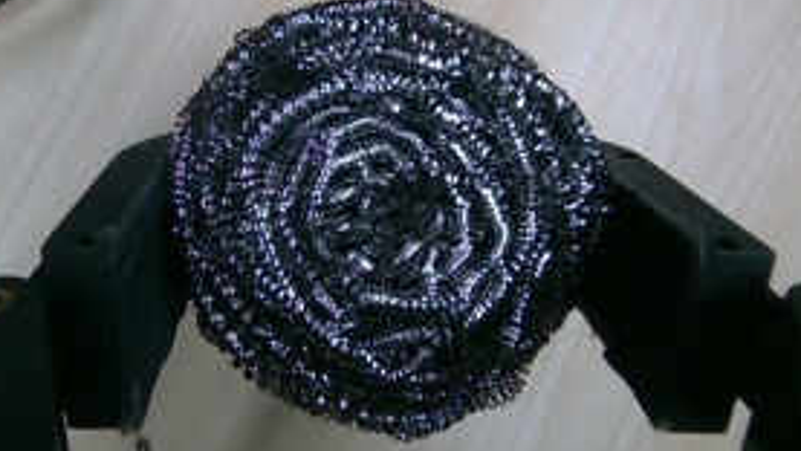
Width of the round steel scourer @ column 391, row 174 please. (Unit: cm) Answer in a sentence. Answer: The round steel scourer @ column 391, row 174 is approximately 5.5 centimeters in width.
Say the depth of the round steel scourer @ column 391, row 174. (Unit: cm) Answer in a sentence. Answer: In this image, the depth of the round steel scourer @ column 391, row 174 is roughly 7.7 centimeters.
